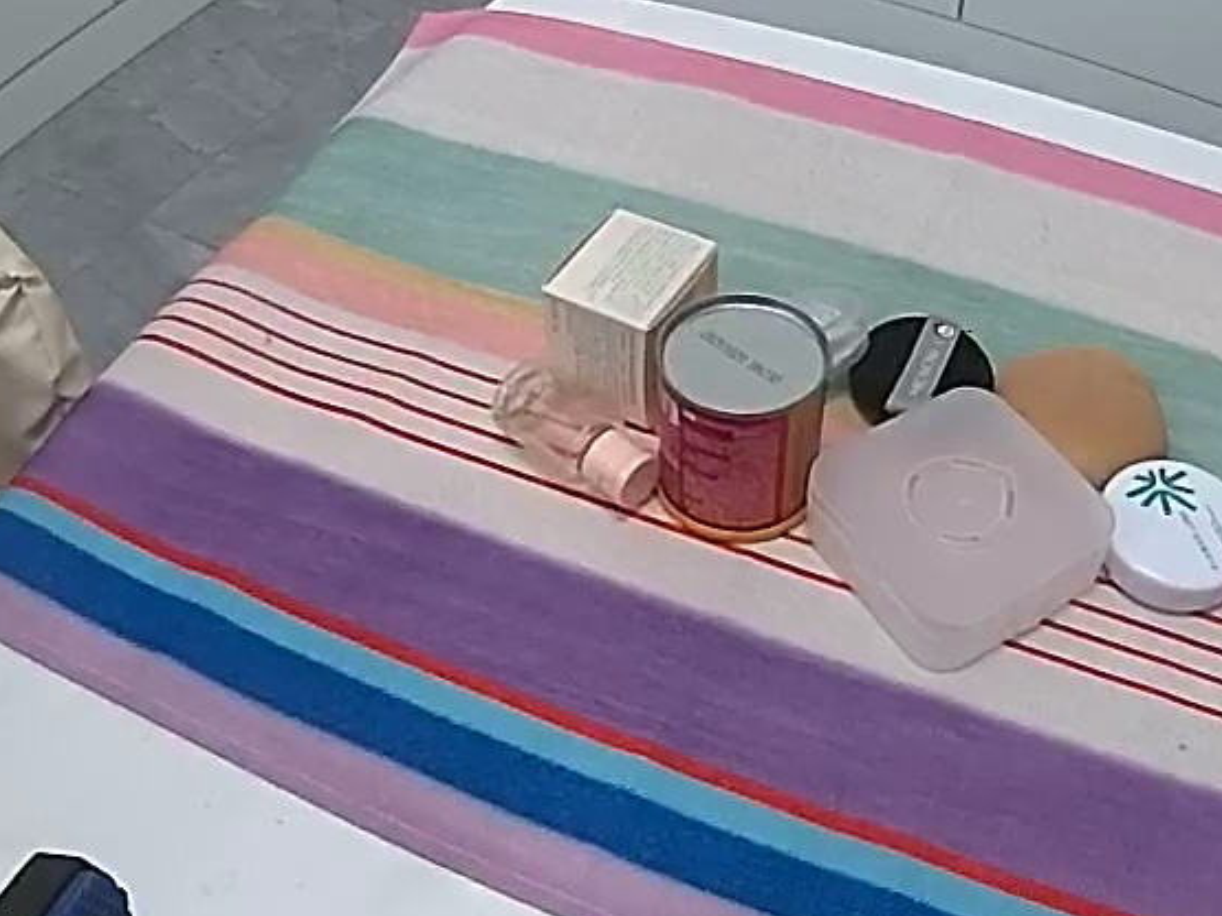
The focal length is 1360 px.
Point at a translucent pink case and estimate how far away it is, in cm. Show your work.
Position in the image: (954, 527)
Opposite edges: (885, 421), (1036, 628)
Size in pixels = sqrt((1036 - 885)^2 + (628 - 421)^2) = 256 px
Physical size: about 8.5 cm
Distance from the camera = focal length * physical size / size in pixels = 1360 * 8.5 / 256 = 45.2 cm
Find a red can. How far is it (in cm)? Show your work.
Position in the image: (740, 423)
Opposite edges: (717, 534), (756, 295)
Size in pixels = sqrt((756 - 717)^2 + (534 - 295)^2) = 242 px
Physical size: about 7.9 cm
Distance from the camera = focal length * physical size / size in pixels = 1360 * 7.9 / 242 = 44.4 cm
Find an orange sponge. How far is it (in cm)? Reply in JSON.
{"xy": [1093, 417], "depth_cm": 47.3}
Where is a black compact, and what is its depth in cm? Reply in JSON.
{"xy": [921, 362], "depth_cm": 48.6}
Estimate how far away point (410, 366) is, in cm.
50.6
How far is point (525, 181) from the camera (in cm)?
58.1
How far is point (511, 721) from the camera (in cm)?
40.7
